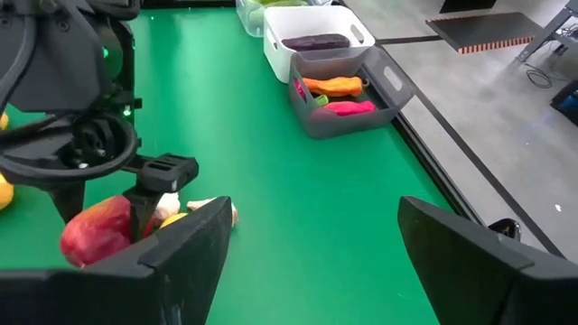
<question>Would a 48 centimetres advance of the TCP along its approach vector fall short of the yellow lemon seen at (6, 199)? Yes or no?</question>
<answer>no</answer>
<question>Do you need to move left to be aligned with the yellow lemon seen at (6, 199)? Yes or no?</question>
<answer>yes</answer>
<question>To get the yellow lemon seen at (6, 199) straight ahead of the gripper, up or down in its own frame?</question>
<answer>down</answer>
